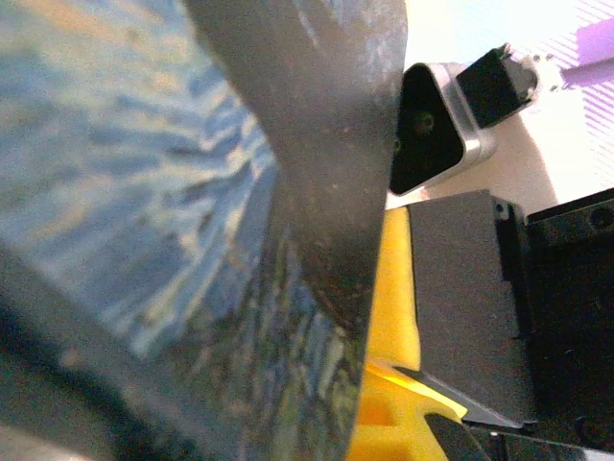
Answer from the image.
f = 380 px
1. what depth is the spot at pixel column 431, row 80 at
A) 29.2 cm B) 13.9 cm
B
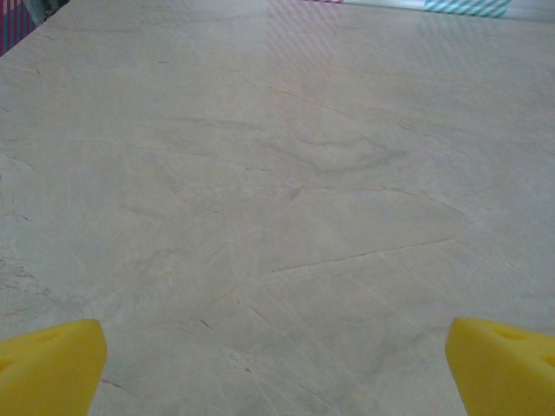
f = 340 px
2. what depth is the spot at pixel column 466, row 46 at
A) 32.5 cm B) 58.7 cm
A
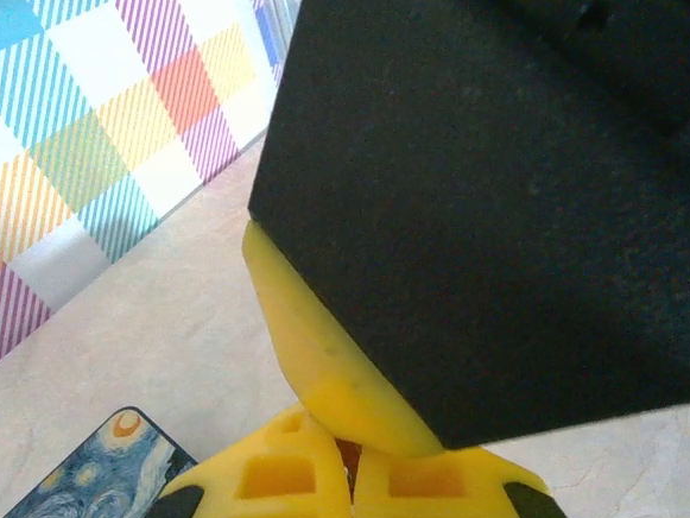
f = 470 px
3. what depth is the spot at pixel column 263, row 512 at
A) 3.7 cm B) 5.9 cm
B
